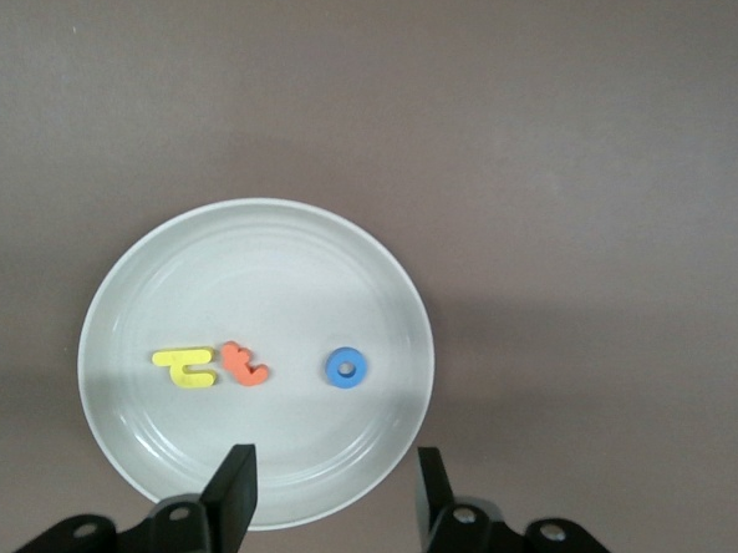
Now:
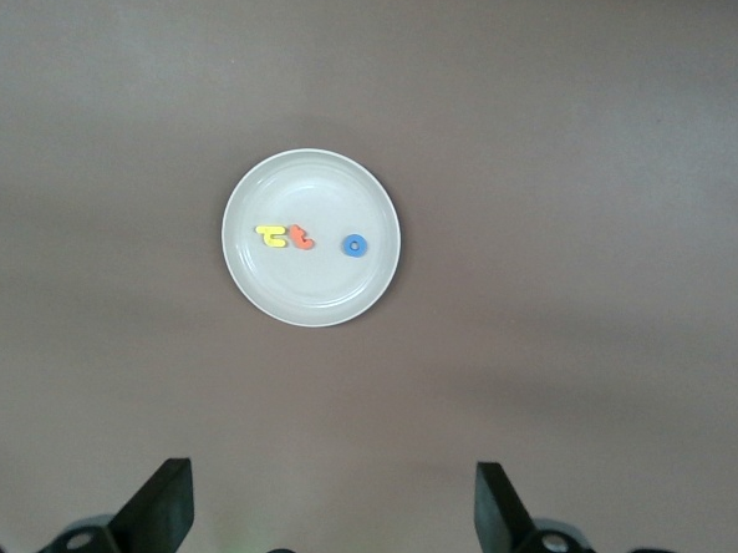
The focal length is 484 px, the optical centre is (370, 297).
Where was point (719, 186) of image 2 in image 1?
out of view
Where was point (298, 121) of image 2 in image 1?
[218, 147]
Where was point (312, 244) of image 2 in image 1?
[267, 374]
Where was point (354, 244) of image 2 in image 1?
[344, 366]
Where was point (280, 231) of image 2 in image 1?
[202, 357]
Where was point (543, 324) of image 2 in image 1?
[655, 448]
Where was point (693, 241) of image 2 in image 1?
out of view
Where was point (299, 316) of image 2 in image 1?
hidden
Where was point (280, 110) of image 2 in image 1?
[181, 127]
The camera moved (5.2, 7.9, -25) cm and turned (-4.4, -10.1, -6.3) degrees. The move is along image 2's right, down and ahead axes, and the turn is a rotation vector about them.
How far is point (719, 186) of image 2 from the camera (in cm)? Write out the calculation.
Match in image 1: out of view, so can't triangulate
Depth ≈ 52.1 cm
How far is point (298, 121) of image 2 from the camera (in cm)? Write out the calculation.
Match in image 1: (218, 147)
Lens distortion: small
With the camera's turn undone = (218, 147) rotated by (4.4, 10.1, 6.3) degrees = (324, 100)
Parallax in x = 324 − 298 = 26 px
Pixels from centre = 324 − 370 = -46 px
Depth = (focal length × move right − pixels from centre × move ahead) ÷ parallax = (484 × 5.2 − (-46) × (-25)) ÷ 26 = (2516.8 − 1150) ÷ 26 = 1366.8 ÷ 26 = 52.6 cm
